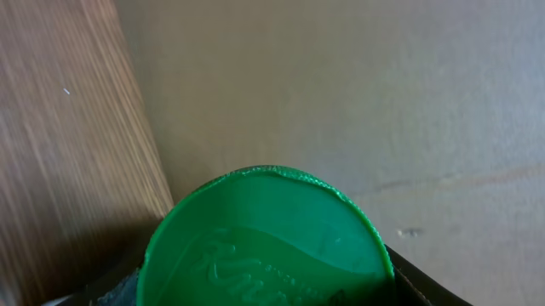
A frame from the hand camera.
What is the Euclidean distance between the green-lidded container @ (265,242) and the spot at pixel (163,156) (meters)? 0.252
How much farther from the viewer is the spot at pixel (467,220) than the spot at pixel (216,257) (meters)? 0.154
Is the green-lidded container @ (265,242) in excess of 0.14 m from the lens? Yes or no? no
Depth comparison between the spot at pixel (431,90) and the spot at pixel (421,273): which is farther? spot at pixel (431,90)
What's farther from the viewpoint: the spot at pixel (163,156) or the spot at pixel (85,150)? spot at pixel (163,156)
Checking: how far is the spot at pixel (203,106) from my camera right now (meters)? 0.283
